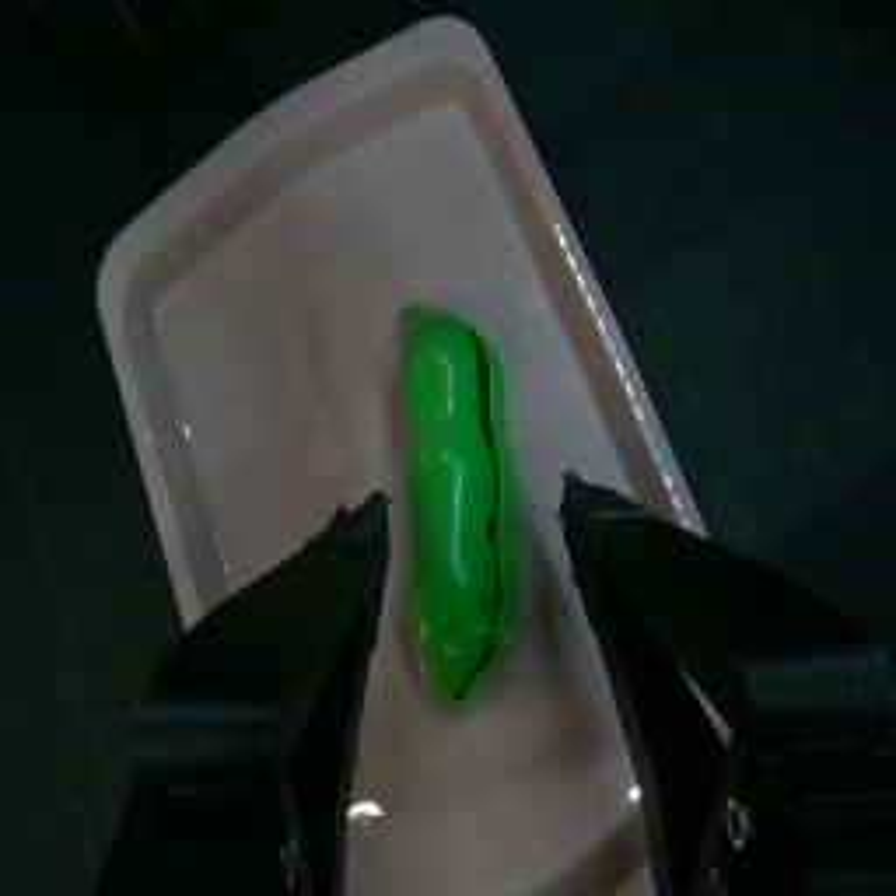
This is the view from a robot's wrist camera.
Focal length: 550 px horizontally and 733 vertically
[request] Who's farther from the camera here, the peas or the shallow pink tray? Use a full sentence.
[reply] In this photo, of the peas and the shallow pink tray, the more distant one is the shallow pink tray.
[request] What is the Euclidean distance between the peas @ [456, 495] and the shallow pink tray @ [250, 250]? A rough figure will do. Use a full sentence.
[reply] Measured in 3D, the distance from the peas to the shallow pink tray is 5 in.
